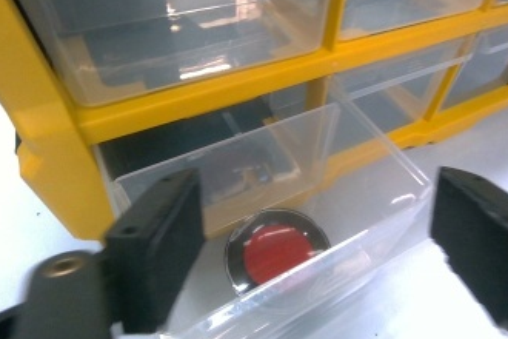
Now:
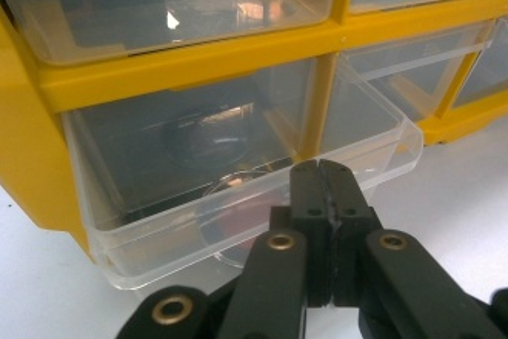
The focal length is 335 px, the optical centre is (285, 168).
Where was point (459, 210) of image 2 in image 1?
hidden
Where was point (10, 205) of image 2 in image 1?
[38, 214]
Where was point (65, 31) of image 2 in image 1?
[97, 78]
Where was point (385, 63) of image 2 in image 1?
[373, 81]
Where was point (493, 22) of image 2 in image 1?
[473, 36]
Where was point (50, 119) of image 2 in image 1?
[87, 152]
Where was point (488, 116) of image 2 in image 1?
[475, 117]
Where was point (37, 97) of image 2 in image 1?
[78, 136]
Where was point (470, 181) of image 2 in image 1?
hidden
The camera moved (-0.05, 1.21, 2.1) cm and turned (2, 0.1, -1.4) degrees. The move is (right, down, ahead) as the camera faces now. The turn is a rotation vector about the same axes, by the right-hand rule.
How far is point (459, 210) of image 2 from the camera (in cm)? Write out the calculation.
In image 1: hidden, so can't triangulate
Depth by eye: about 23.7 cm
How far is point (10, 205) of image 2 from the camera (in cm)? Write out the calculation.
In image 1: (38, 214)
Lens distortion: small
Corrected for the turn = (38, 214) rotated by (-2, -0.1, 1.4) degrees = (35, 220)
Shift in x = 35 - 10 = 25 px
Pixels from centre = 35 - 285 = -250 px
Depth = (focal length * move right - pixels from centre * move ahead) / shift = (335 * (-0.05) - (-250) * 2.1) / 25 = (-16.75 - (-525)) / 25 = 508.25 / 25 = 20.3 cm
